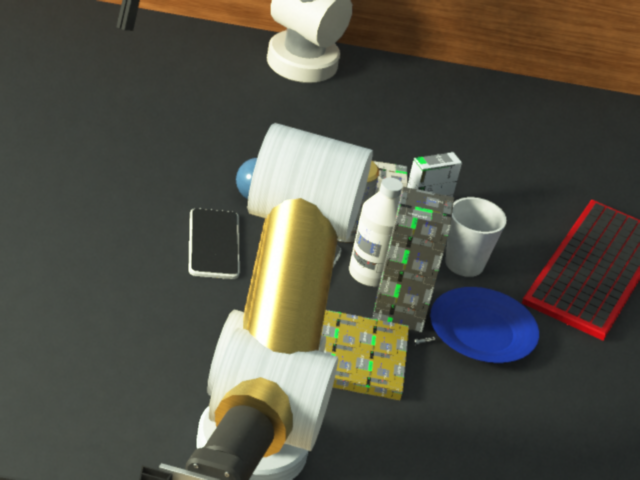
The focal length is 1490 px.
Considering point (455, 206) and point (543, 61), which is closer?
point (455, 206)

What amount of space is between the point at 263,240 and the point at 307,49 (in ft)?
3.047

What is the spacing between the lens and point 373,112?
252.6 cm

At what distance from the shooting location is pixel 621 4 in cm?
259.4

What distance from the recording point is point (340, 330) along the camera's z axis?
2.063m

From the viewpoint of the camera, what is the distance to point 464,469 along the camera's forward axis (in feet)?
6.297

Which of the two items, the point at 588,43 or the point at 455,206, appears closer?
the point at 455,206

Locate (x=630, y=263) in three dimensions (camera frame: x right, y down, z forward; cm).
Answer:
(47.6, 3.6, 228.7)

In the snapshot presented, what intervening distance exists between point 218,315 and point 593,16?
960 mm

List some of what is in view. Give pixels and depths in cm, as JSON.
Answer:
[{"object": "box", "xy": [413, 257], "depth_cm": 203.3}, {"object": "phone", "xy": [214, 243], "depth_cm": 217.9}]

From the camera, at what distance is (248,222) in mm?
2243

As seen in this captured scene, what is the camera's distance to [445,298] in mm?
2153

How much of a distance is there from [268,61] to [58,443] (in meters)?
0.958

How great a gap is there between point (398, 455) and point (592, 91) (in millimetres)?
1021

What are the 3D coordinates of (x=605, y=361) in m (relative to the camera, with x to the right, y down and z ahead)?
(0.407, 0.173, 2.125)

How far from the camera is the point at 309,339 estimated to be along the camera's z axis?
1.629 m

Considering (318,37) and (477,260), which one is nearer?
(477,260)

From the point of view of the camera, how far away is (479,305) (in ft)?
7.107
